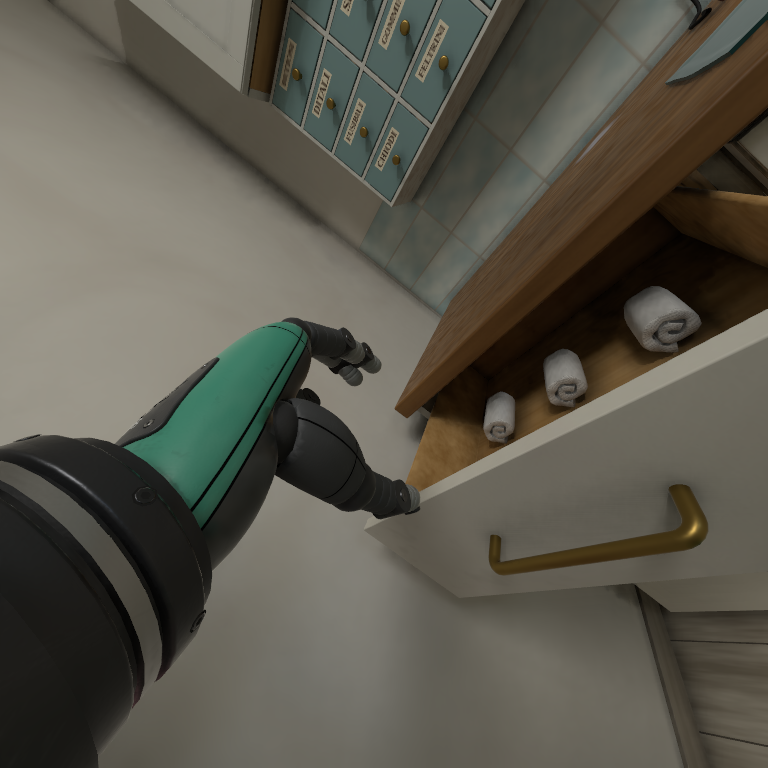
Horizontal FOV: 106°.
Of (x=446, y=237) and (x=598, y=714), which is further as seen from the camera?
(x=446, y=237)

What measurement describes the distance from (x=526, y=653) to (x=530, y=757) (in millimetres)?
117

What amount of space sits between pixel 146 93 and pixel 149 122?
208mm

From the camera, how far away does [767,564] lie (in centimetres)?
19.6

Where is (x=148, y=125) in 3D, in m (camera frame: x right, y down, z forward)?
(-0.686, -0.753, 0.828)

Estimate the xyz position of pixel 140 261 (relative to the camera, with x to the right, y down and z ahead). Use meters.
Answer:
(-0.475, -0.239, 0.554)

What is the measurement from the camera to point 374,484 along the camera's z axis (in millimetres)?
126

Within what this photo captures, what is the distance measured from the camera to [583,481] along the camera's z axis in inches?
8.36

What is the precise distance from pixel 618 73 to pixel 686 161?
638mm

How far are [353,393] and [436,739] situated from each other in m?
0.536

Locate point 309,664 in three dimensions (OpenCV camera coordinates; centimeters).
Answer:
(-9.2, 34.6, 35.0)

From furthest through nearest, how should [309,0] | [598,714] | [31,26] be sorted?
1. [31,26]
2. [309,0]
3. [598,714]

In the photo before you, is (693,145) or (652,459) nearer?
(652,459)

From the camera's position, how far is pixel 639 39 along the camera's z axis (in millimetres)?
581

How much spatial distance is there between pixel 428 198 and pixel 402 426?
0.706 m

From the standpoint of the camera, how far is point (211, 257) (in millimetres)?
656

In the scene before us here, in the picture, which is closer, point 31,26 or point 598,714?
point 598,714

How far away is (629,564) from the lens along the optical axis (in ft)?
0.804

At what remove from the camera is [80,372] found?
402 mm

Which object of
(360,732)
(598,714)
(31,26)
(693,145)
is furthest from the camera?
(31,26)

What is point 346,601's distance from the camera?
1.337 feet

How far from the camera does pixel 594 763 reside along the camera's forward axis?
0.453m

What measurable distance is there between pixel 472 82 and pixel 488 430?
2.613 ft
